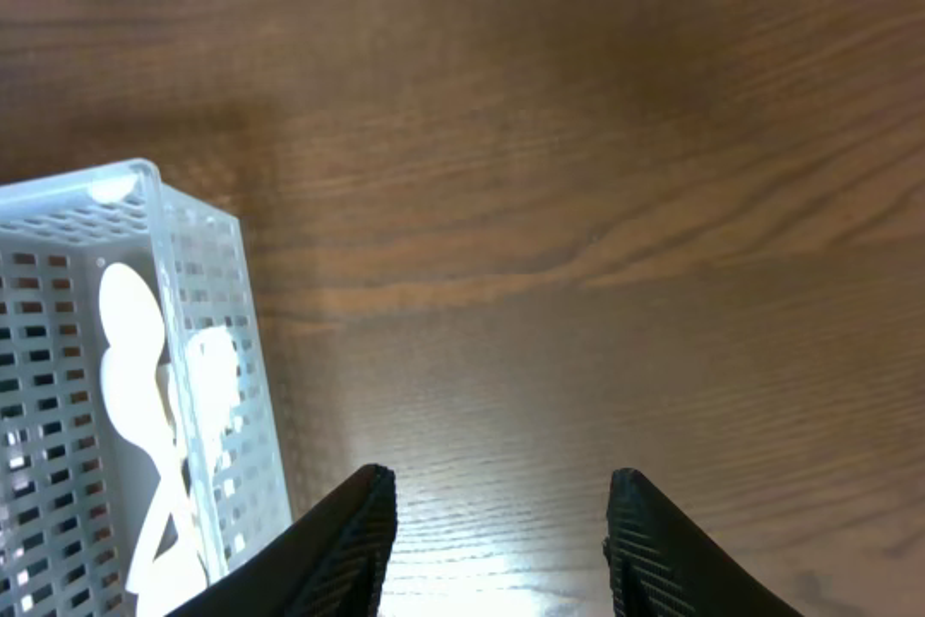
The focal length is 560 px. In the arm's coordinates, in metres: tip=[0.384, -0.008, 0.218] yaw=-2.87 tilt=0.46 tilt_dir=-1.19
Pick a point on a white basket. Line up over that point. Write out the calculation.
White basket: pixel (52, 491)
Spot straight below the gripper: (520, 378)
Gap right in the image ~ -0.250 m
Gap up in the image ~ -0.060 m
Image right, in the arm's axes = (cos(yaw), sin(yaw)) = (cos(-2.87), sin(-2.87)) = (-0.963, -0.268)
Image up, in the arm's axes = (-sin(yaw), cos(yaw)) = (0.268, -0.963)
Move = gap right * image right + gap up * image up = -0.250 * (-0.963, -0.268) + (-0.060) * (0.268, -0.963) = (0.225, 0.125) m
Goal = tip + move = (0.384, -0.008) + (0.225, 0.125) = (0.609, 0.117) m
Distance to move = sqrt(0.225**2 + 0.125**2) = 0.257 m
Lined up before the move (within 0.02 m)? 0.257 >= 0.02, so no
